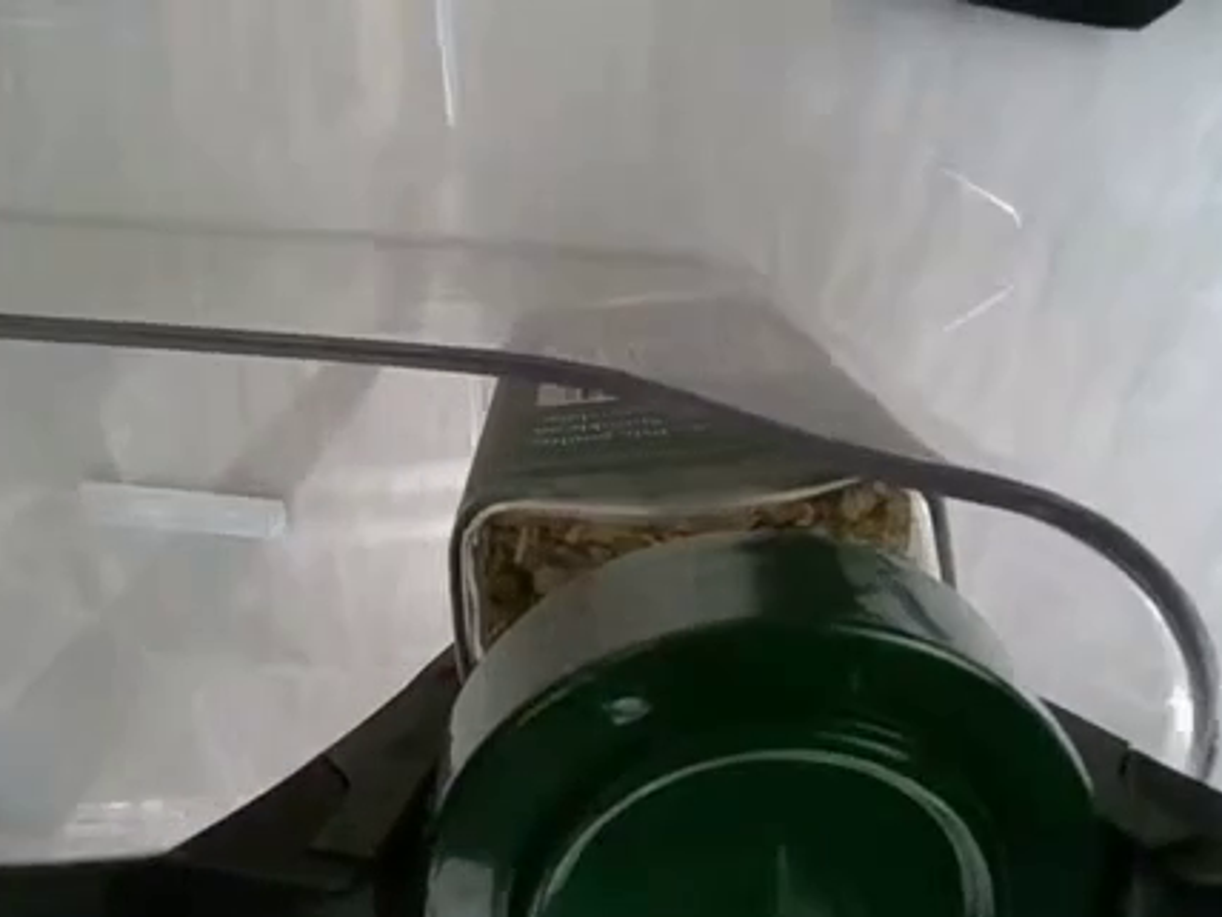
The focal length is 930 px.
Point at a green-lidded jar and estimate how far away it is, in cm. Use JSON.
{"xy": [763, 838], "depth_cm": 6.5}
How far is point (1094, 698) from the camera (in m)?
0.22
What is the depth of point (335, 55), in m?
0.16
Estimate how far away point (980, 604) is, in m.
0.21
